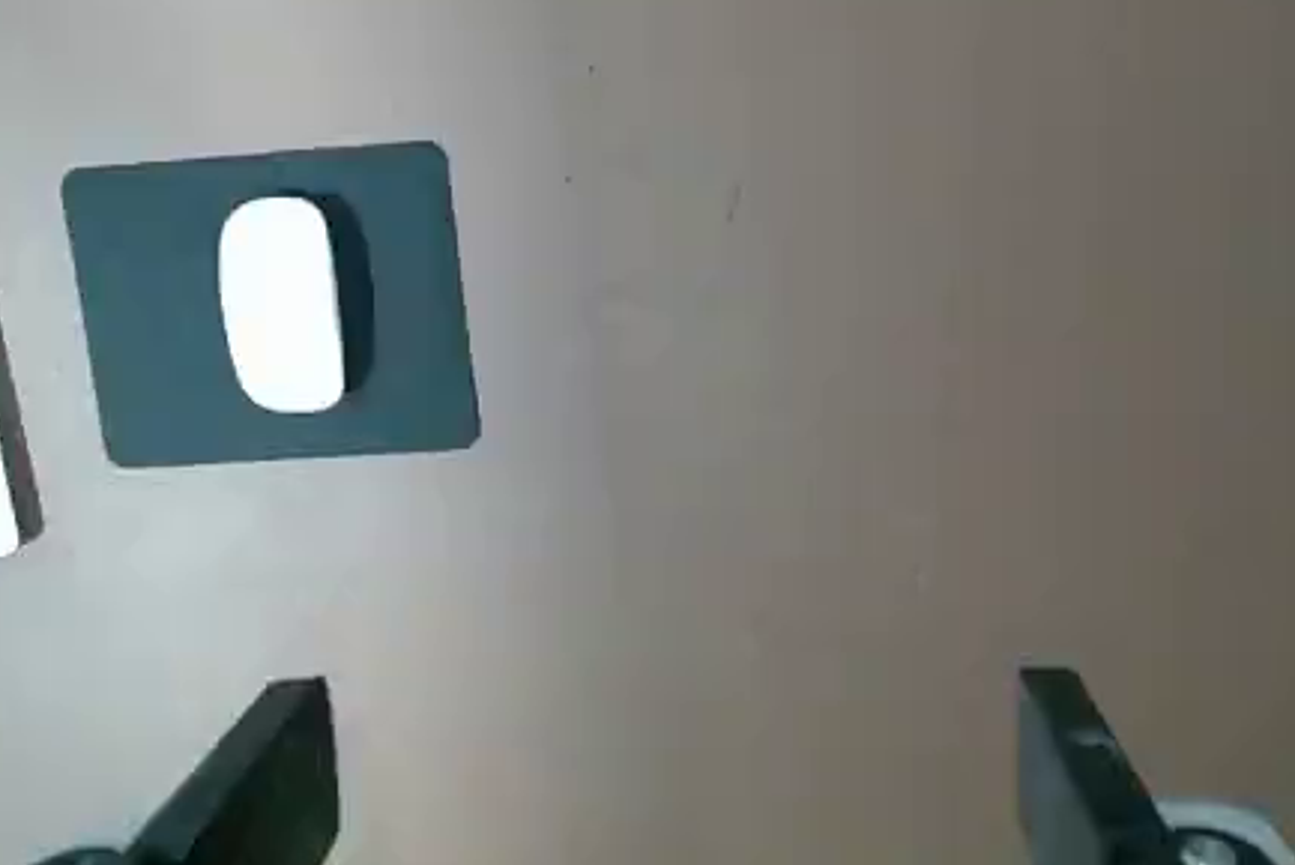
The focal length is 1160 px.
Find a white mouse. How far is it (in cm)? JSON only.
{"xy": [276, 240], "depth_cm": 59.1}
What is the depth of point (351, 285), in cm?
60.8
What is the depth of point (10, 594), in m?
0.647
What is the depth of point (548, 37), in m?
0.581
